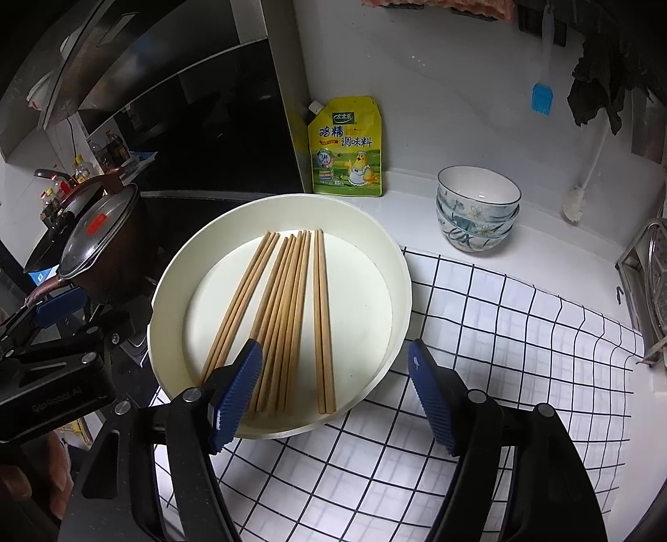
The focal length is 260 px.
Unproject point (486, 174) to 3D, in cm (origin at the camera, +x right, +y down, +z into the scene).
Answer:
(21.9, -16.0, 30.0)

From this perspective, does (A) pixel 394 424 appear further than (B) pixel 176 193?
No

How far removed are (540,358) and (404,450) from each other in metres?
0.203

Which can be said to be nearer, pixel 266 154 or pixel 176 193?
pixel 266 154

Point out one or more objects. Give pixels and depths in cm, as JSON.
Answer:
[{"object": "yellow-green seasoning pouch", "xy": [346, 150], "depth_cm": 38.4}, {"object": "counter", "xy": [417, 196], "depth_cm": 41.8}]

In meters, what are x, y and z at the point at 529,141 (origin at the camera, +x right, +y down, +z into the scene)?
(0.290, -0.214, 0.254)

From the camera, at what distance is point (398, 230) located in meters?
0.378

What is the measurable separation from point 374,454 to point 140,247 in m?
0.395

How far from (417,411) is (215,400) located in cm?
21.8

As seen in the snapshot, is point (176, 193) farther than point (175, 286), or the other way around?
point (176, 193)

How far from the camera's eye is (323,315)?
0.899 ft

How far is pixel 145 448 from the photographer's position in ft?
0.184

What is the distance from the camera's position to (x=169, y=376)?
0.212 metres

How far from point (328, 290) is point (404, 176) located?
253 millimetres

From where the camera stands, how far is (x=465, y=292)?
29.0 centimetres

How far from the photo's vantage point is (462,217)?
274mm

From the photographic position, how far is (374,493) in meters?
0.185

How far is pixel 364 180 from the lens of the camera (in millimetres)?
405
